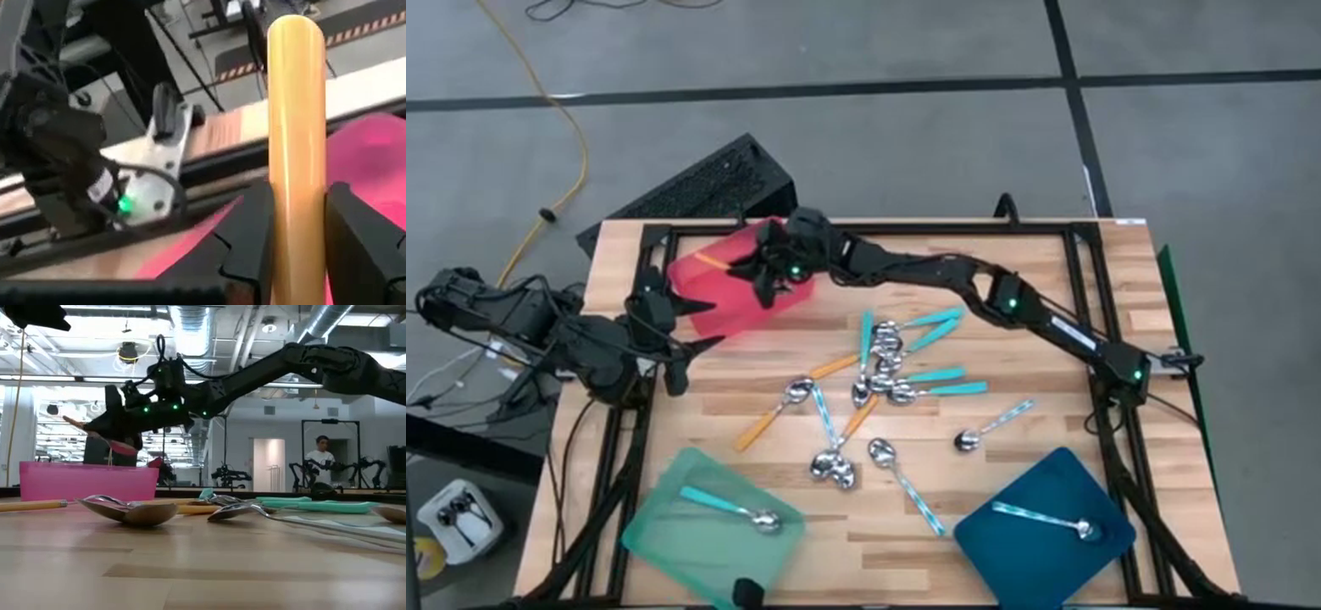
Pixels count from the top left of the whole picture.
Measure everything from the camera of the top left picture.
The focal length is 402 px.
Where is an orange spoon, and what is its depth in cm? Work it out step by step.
Location: (296, 143)
Edge pixels: (270, 183), (324, 183)
Span in the image = 324 − 270 = 54 px
Physical span ≈ 1.4 cm
Distance from the camera = focal length × physical span / span in the image = 402 × 1.4 / 54 = 10.4 cm
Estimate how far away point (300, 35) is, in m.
0.114
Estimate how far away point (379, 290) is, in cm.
6.6
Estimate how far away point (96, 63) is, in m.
0.693
